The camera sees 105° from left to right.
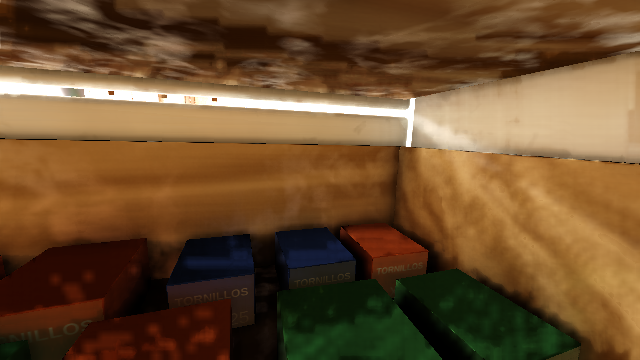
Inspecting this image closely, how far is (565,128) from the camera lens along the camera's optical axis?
0.559ft

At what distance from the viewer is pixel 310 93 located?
10.93 inches

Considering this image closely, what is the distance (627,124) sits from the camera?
14.3 cm

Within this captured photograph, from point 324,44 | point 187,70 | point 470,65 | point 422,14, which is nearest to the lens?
point 422,14

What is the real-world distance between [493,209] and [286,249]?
0.581ft

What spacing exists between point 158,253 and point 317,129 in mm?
211

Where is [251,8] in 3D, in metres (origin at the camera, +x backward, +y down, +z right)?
(-0.097, -0.068, -0.027)

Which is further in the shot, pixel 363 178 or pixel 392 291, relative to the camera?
pixel 363 178

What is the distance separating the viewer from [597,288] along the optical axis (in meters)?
0.140

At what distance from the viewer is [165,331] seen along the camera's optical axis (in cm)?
12.5

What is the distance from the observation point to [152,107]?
9.28 inches

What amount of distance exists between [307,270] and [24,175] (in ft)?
0.821

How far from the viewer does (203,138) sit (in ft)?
0.831

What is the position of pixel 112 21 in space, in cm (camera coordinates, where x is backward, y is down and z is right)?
(-11.3, -7.2, -9.4)

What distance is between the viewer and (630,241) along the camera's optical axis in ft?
0.418

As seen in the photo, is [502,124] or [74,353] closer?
[74,353]

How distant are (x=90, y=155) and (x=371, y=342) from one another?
268 mm

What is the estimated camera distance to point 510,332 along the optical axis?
137 mm

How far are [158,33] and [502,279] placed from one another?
0.277 meters

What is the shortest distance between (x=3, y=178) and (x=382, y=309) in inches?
12.33

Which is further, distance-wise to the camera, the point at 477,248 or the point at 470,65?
the point at 477,248

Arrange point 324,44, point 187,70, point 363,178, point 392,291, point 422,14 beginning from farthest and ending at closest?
point 363,178 > point 392,291 > point 187,70 > point 324,44 > point 422,14

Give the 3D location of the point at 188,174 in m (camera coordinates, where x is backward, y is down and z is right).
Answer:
(-0.245, -0.005, -0.130)
